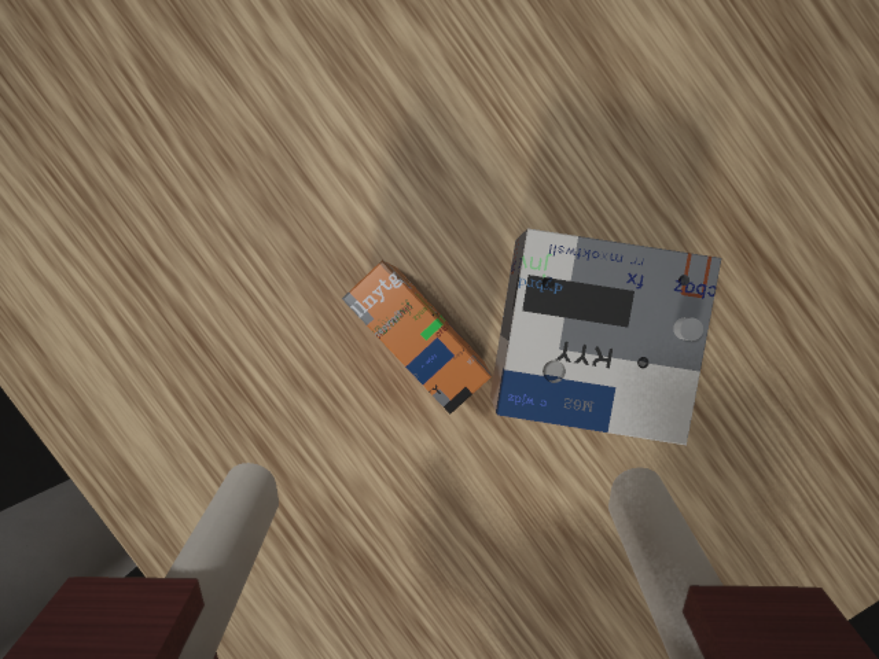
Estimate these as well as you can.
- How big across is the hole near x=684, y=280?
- 0.4 cm.
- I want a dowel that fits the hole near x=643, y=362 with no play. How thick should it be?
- 0.5 cm.
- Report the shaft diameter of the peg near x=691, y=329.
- 0.9 cm.
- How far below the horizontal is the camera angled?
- 86 degrees.
